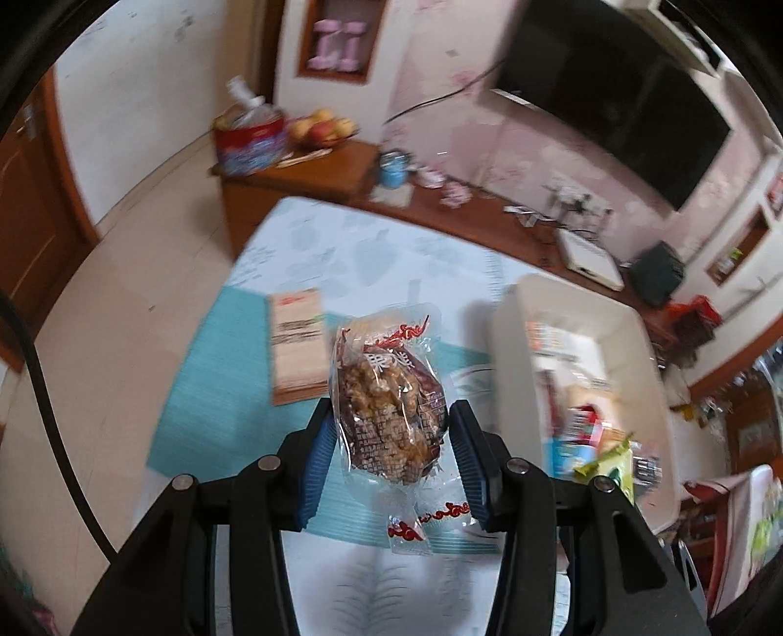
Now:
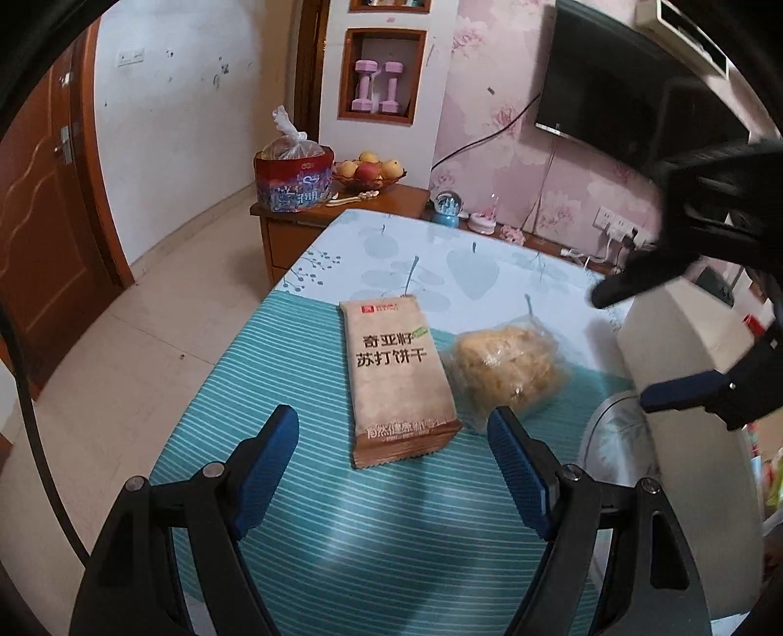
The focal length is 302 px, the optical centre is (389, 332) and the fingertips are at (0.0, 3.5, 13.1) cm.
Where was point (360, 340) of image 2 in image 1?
[278, 325]
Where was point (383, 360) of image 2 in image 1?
[292, 339]
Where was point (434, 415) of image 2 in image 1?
[318, 375]
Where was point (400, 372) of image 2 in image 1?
[302, 348]
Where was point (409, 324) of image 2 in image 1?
[311, 313]
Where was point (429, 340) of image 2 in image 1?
[324, 324]
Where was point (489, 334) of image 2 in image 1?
[361, 323]
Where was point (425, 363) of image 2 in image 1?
[318, 341]
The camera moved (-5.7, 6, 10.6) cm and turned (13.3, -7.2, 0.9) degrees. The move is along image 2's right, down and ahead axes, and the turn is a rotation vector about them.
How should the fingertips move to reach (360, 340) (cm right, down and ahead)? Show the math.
In image 1: (278, 325)
Lens distortion: small
Without the rotation = (278, 325) rotated by (-13.3, 7.2, -0.9) degrees = (318, 397)
Parallax in y = 397 - 340 = 57 px
Pixels from centre = 397 - 332 = 65 px
Depth = (focal length * move down - pixels from centre * move ahead) / parallax = (302 * 6 - 65 * 10.6) / 57 = (1812 - 689) / 57 = 1123 / 57 = 19.7 cm
Right of the camera = (x - centre x) * depth / focal length = (360 - 389) * 19.7 / 302 = -1.9 cm
Down from the camera = (y - centre y) * depth / focal length = (340 - 332) * 19.7 / 302 = 0.5 cm
Offset = (right, down, depth) - fingertips = (-1.9, 0.5, 19.7) - (0.0, 3.5, 13.1) = (-1.9, -3.0, 6.6) cm
Would the fingertips close on that exact spot? no
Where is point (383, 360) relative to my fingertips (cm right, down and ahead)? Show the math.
In image 1: (292, 339)
Lens distortion: too large to triangulate
Estimated depth ~ 18.9 cm
Right of the camera = (x - centre x) * depth / focal length = (383 - 389) * 18.9 / 302 = -0.4 cm
Down from the camera = (y - centre y) * depth / focal length = (360 - 332) * 18.9 / 302 = 1.8 cm
Offset = (right, down, depth) - fingertips = (-0.4, 1.8, 18.9) - (0.0, 3.5, 13.1) = (-0.4, -1.7, 5.8) cm
Would the fingertips close on that exact spot? no
